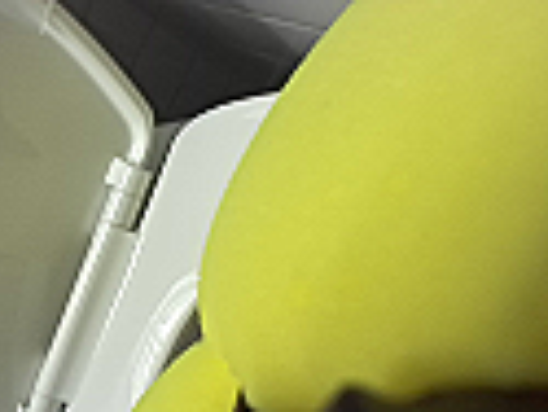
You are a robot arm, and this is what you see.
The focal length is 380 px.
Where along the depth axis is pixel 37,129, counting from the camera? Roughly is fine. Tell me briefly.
Close to 23 centimeters.
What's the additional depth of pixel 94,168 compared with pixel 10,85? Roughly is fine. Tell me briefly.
Around 4 centimeters deeper.
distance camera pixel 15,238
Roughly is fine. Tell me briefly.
I'd say 24 centimeters.
